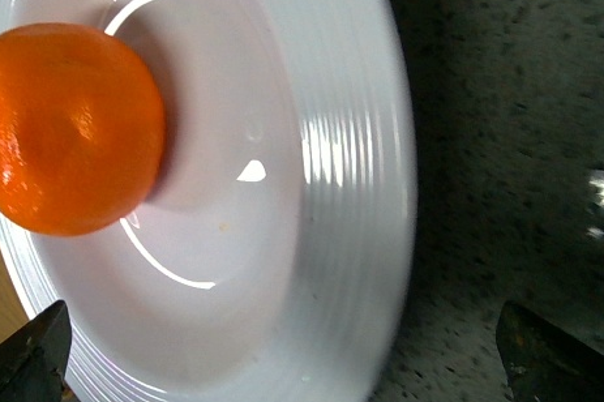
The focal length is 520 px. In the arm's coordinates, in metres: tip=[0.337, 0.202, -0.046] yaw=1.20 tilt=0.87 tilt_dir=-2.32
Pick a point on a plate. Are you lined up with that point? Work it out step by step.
Plate: pixel (234, 308)
Going straight down, the gripper lands at: (341, 284)
Offset right in the image ≈ -0.051 m
Offset up in the image ≈ -0.029 m
Image right, in the arm's axes = (cos(yaw), sin(yaw)) = (cos(1.20), sin(1.20)) = (0.362, 0.932)
Image up, in the arm's axes = (-sin(yaw), cos(yaw)) = (-0.932, 0.362)
Move = offset right × image right + offset up × image up = -0.051 × (0.362, 0.932) + (-0.029) × (-0.932, 0.362) = (0.009, -0.058) m
Goal = tip + move = (0.337, 0.202) + (0.009, -0.058) = (0.346, 0.144) m
Distance to move = √(0.009² + (-0.058)²) = 0.059 m
Lined up (within 0.02 m)? 0.059 ≥ 0.02, so no
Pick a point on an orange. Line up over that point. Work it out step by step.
Orange: pixel (65, 116)
Going straight down, the gripper lands at: (341, 284)
Offset right in the image ≈ -0.083 m
Offset up in the image ≈ 0.032 m
Image right, in the arm's axes = (cos(yaw), sin(yaw)) = (cos(1.20), sin(1.20)) = (0.362, 0.932)
Image up, in the arm's axes = (-sin(yaw), cos(yaw)) = (-0.932, 0.362)
Move = offset right × image right + offset up × image up = -0.083 × (0.362, 0.932) + 0.032 × (-0.932, 0.362) = (-0.060, -0.066) m
Goal = tip + move = (0.337, 0.202) + (-0.060, -0.066) = (0.277, 0.136) m
Distance to move = √((-0.060)² + (-0.066)²) = 0.089 m
Lined up to begin with (within 0.02 m)? 0.089 ≥ 0.02, so no
